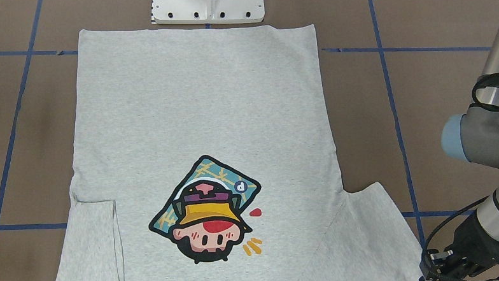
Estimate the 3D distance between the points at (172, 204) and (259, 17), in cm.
49.2
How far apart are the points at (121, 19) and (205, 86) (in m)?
0.269
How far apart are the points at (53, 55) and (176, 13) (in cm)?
29.0
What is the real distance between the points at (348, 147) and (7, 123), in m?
0.704
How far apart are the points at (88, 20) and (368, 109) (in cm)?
66.7
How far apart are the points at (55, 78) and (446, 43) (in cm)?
90.1
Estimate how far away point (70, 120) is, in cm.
90.6
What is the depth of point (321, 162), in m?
0.889
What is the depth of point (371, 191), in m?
0.863
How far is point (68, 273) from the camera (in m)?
0.773
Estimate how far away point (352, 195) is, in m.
0.851
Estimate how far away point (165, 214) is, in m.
0.836
